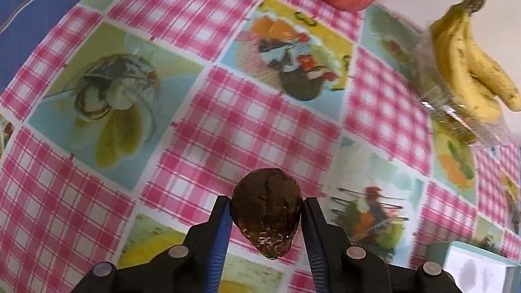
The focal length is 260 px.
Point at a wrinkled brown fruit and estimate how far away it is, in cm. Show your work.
Location: (267, 199)
Endpoints: (244, 235), (297, 184)
Apparent size = sqrt((297 - 244)^2 + (235 - 184)^2) = 74 px
Real size: about 3.3 cm
Distance from the camera = focal length * real size / apparent size = 260 * 3.3 / 74 = 11.6 cm
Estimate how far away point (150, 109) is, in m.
0.182
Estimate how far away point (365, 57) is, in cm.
27.2
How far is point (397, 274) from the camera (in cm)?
6.4
